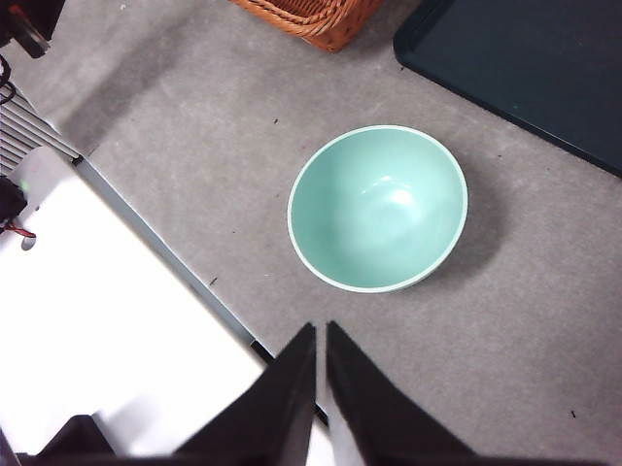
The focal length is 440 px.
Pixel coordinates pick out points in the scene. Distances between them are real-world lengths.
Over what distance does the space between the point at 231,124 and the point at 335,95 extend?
0.342 feet

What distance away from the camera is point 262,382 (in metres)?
0.088

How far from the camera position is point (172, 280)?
0.383 m

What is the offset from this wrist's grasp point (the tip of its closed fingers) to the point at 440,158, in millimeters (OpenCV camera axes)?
(74, -75, 148)

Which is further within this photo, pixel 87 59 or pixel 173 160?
pixel 87 59

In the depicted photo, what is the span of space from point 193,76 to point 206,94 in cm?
3.2

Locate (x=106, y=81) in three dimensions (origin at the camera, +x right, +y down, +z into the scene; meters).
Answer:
(-0.241, -0.172, 0.501)

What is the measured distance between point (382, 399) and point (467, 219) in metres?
0.264

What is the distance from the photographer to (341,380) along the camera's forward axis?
0.089 meters

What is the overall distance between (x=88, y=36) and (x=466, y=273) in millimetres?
524

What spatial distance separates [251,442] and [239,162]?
0.354 metres

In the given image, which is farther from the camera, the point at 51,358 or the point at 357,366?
the point at 51,358

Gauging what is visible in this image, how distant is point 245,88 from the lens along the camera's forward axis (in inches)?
17.02

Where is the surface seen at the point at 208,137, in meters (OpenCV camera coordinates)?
(-0.107, -0.092, 0.426)

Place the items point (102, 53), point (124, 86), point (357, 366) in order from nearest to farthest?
point (357, 366)
point (124, 86)
point (102, 53)

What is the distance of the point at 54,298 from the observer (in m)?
0.417

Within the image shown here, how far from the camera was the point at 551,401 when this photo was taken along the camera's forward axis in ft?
0.881

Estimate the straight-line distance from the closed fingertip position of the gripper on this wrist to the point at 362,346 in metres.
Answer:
0.201

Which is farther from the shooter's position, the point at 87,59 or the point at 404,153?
the point at 87,59

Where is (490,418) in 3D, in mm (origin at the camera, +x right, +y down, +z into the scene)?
(107, 117, 276)

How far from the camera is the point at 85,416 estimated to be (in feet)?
1.180

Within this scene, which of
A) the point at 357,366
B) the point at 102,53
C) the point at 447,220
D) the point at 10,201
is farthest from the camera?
the point at 102,53

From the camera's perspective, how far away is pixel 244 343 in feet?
1.142

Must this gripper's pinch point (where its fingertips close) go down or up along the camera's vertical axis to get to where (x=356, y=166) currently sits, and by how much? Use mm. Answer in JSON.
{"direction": "up", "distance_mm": 78}

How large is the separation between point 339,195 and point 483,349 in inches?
5.80

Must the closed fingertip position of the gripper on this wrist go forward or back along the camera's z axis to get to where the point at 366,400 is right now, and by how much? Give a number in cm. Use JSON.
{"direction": "back", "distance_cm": 4.2}

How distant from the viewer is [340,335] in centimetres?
11.1
